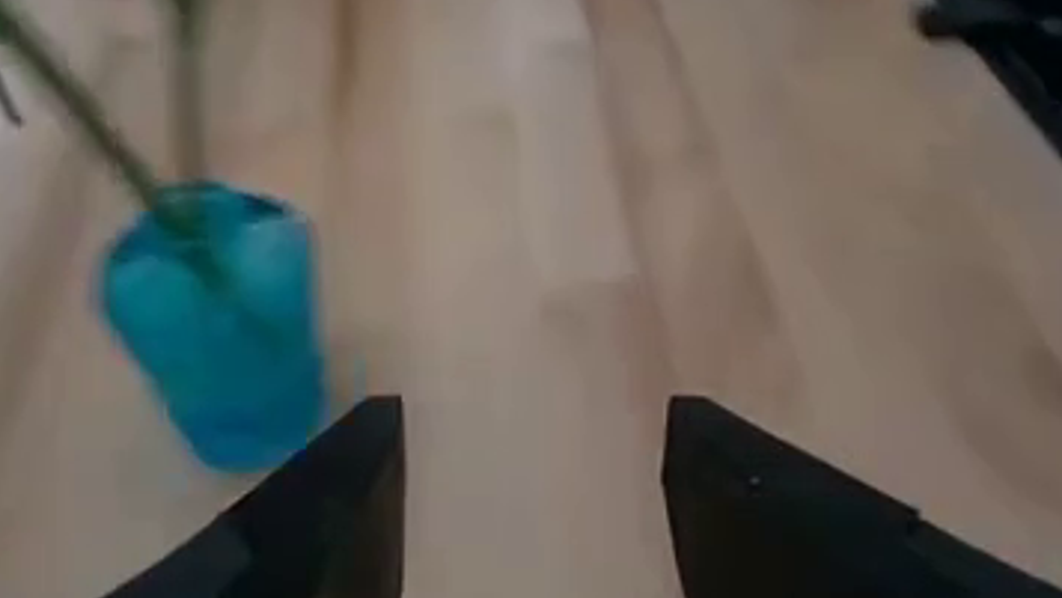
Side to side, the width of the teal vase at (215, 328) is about 0.061m.
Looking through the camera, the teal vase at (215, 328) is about 0.300m away.
